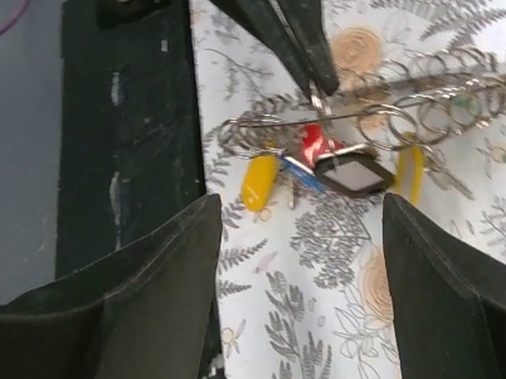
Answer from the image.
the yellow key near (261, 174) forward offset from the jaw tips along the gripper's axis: 4 in
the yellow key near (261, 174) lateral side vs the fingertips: Left
